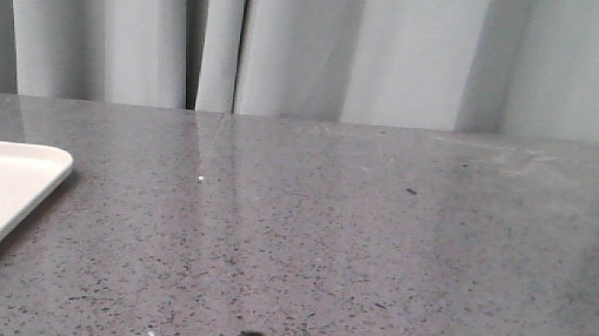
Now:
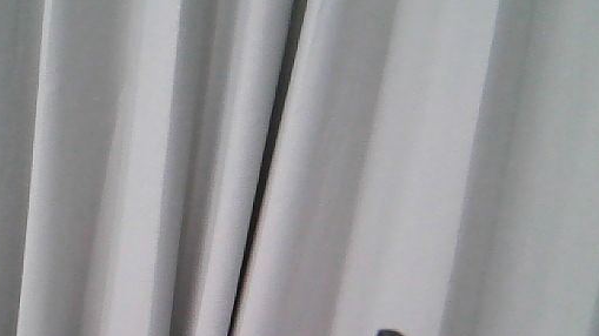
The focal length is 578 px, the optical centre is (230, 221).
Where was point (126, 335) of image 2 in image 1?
out of view
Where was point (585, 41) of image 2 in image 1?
out of view
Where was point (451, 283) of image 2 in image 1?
out of view
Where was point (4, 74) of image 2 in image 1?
out of view
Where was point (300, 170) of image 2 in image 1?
out of view
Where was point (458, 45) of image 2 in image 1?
out of view
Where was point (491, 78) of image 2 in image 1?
out of view
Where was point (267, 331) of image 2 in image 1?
out of view
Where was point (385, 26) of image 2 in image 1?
out of view
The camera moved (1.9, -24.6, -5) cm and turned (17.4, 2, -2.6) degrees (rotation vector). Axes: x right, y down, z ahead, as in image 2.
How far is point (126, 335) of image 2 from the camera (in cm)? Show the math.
Same point in image 1: out of view, so can't triangulate
Depth by eye ≈ 66.6 cm
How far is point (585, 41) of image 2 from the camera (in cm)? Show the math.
Same point in image 1: out of view, so can't triangulate
Depth by eye ≈ 61.1 cm
